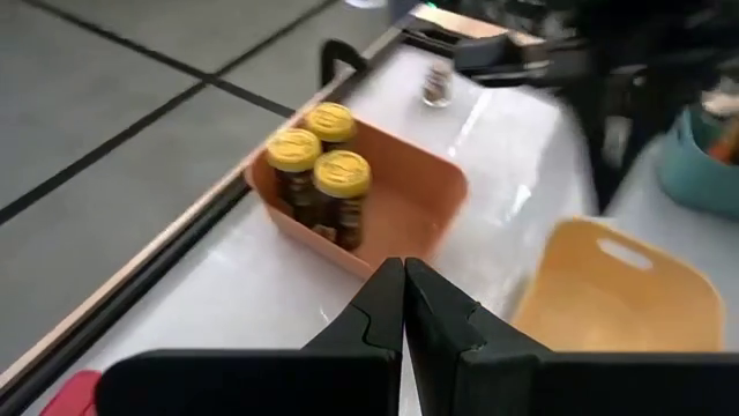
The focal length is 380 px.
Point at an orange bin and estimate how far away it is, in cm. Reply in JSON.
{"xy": [417, 195], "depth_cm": 44.4}
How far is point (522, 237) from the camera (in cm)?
44.1
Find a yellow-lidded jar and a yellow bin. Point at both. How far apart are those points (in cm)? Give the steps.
Yellow-lidded jar: at (329, 119), depth ≈ 37.7 cm
Yellow bin: at (617, 299), depth ≈ 38.6 cm
Gap across the image ≈ 35.0 cm
Depth gap = 38.6 − 37.7 = 0.9 cm
Distance = √(gap across the image² + depth gap²) = √(35.0² + 0.9²) = 35.0 cm
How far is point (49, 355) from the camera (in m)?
0.321
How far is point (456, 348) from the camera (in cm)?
6.0
